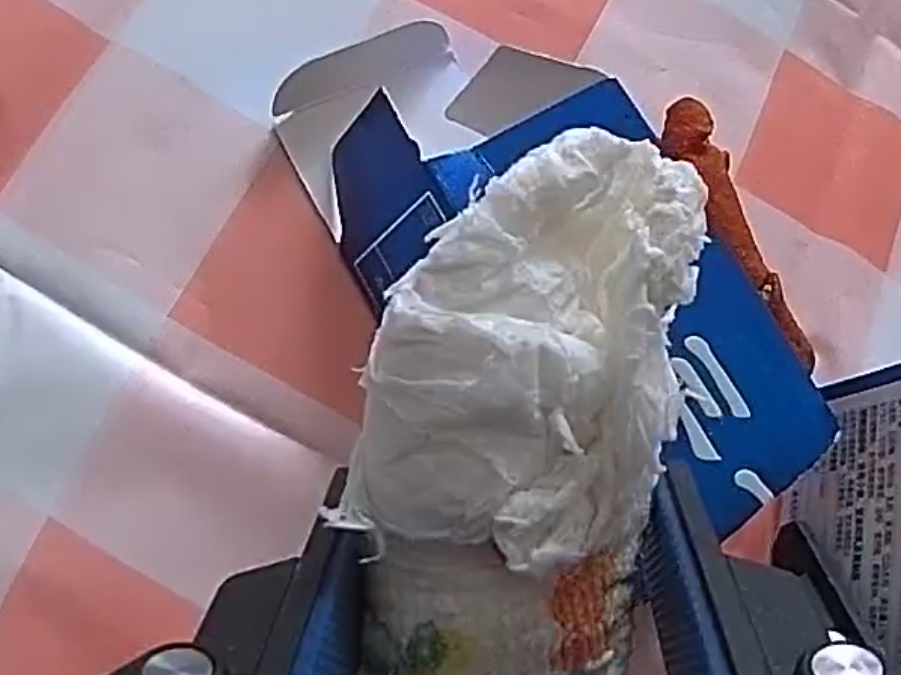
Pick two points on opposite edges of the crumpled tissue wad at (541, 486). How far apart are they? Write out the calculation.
Actual size ≈ 3.4 cm
Edge pixels: (355, 449), (649, 508)
Apparent size = √((649 - 355)² + (508 - 449)²) = 300 px
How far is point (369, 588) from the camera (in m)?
0.104
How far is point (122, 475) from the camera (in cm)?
19.2
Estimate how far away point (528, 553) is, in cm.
9.6
